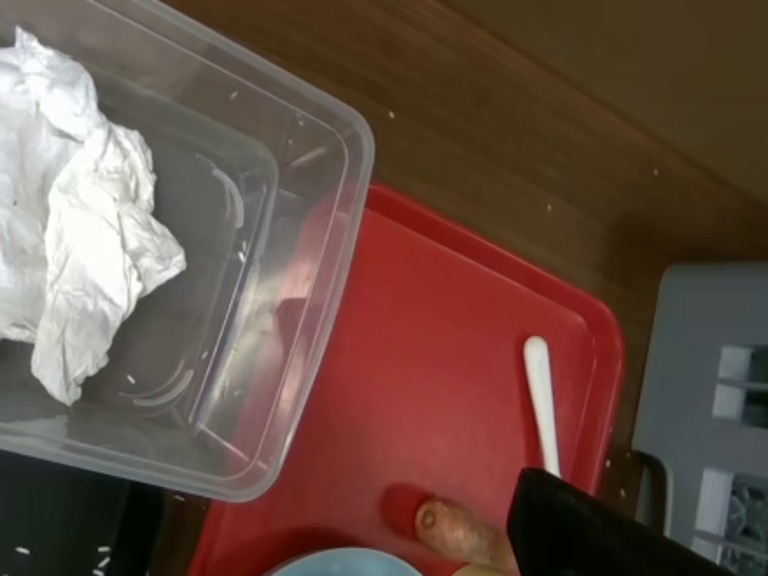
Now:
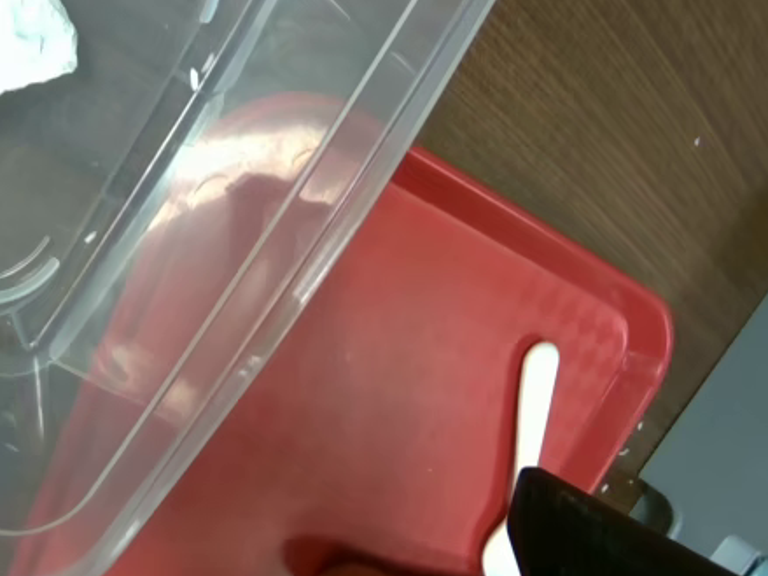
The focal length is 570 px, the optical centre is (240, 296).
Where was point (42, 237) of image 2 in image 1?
[181, 360]
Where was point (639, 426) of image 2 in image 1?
[617, 404]
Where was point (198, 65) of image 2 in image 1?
[240, 248]
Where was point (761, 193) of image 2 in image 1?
[616, 227]
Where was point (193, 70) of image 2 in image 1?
[239, 252]
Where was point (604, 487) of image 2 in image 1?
[607, 463]
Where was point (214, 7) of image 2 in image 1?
[242, 218]
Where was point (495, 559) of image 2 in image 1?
hidden
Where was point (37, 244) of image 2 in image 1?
[179, 364]
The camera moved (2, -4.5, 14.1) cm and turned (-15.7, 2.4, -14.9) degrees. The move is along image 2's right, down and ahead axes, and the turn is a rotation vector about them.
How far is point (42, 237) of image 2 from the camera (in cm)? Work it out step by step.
In image 1: (181, 360)
Lens distortion: small
Corrected for the turn = (181, 360) rotated by (15.7, -2.4, 14.9) degrees = (162, 183)
Shift in x = 162 − 42 = 120 px
Pixels from centre = 162 − 240 = -78 px
Depth = (focal length × move right − pixels from centre × move ahead) / shift = (570 × 2 − (-78) × 14.1) / 120 = (1140 − (-1099.8)) / 120 = 2239.8 / 120 = 18.7 cm
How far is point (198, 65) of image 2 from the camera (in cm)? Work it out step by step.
In image 1: (240, 248)
Lens distortion: small
Corrected for the turn = (240, 248) rotated by (15.7, -2.4, 14.9) degrees = (250, 83)
Shift in x = 250 − 198 = 52 px
Pixels from centre = 250 − 240 = 10 px
Depth = (focal length × move right − pixels from centre × move ahead) / shift = (570 × 2 − 10 × 14.1) / 52 = (1140 − 141) / 52 = 999 / 52 = 19.2 cm
